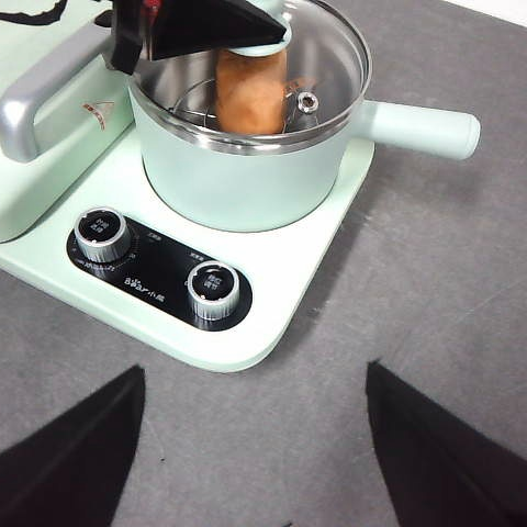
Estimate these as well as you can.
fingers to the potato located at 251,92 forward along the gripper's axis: 23 cm
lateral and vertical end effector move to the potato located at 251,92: 0 cm to the left, 6 cm up
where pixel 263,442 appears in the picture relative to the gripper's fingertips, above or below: below
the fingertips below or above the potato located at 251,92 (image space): below
